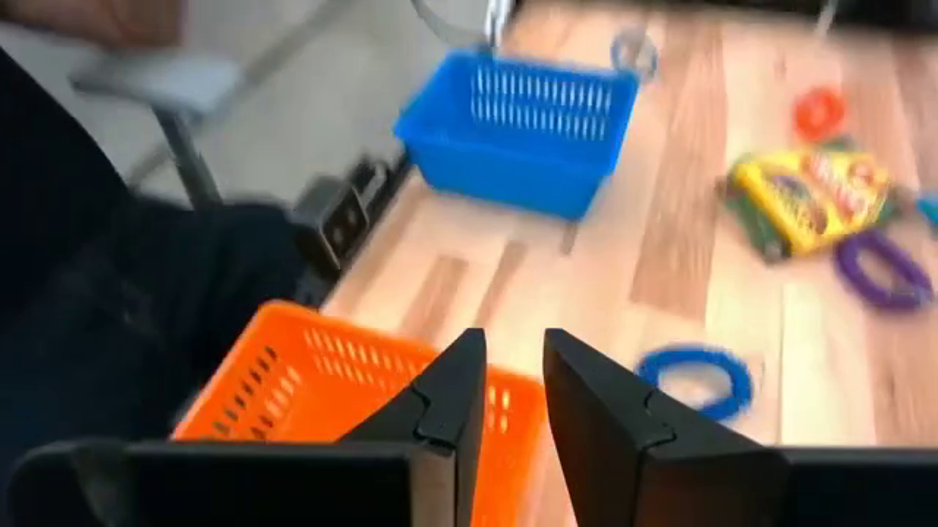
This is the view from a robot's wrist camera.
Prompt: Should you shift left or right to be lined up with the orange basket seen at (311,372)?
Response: left

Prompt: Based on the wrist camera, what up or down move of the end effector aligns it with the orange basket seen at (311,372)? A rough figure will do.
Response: down by 0.10 meters

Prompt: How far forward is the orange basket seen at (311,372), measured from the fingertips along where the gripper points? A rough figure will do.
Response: 0.14 meters

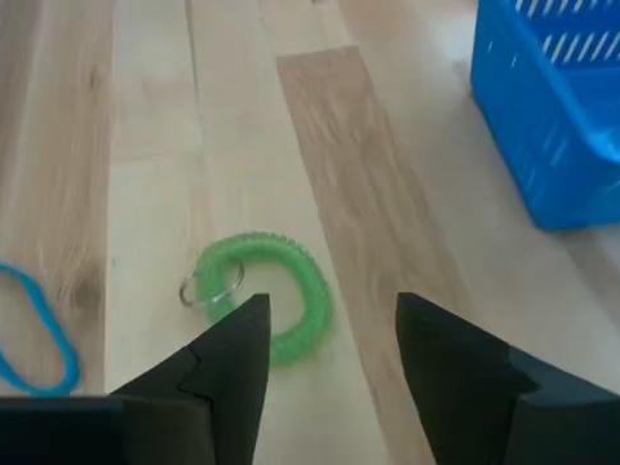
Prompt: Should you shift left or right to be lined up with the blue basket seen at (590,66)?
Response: right

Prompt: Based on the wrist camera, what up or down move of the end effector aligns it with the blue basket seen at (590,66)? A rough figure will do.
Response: up by 0.06 meters

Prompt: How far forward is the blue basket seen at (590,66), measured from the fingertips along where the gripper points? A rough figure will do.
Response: 0.13 meters

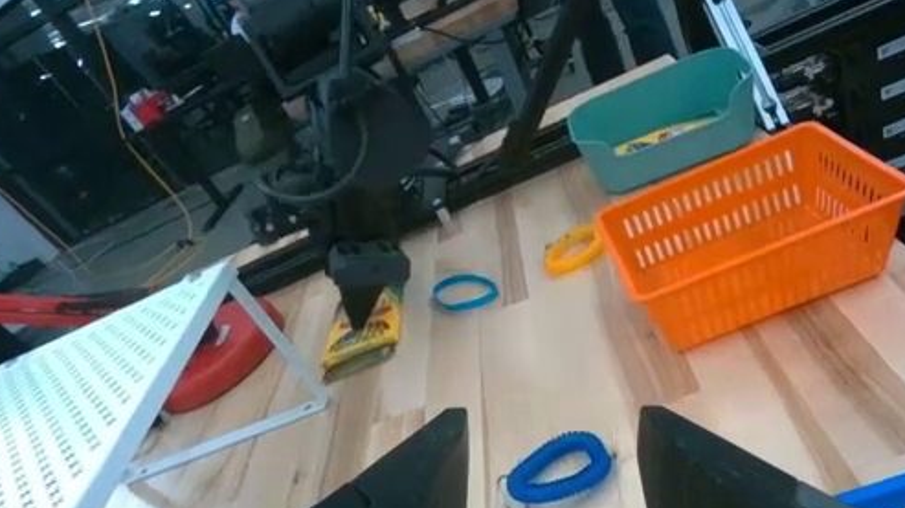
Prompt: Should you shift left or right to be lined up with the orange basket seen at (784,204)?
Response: right

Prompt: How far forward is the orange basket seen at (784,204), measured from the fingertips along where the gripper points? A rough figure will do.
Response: 0.31 meters

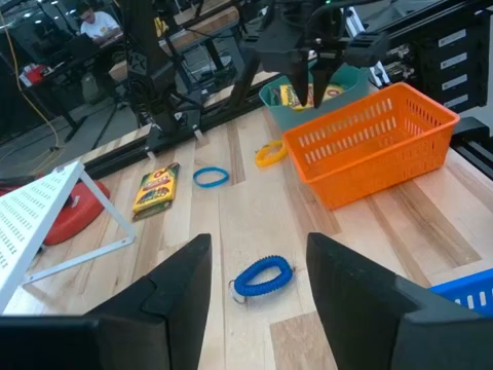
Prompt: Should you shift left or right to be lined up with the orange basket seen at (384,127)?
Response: right

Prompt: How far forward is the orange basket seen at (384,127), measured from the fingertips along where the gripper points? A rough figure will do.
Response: 0.31 meters

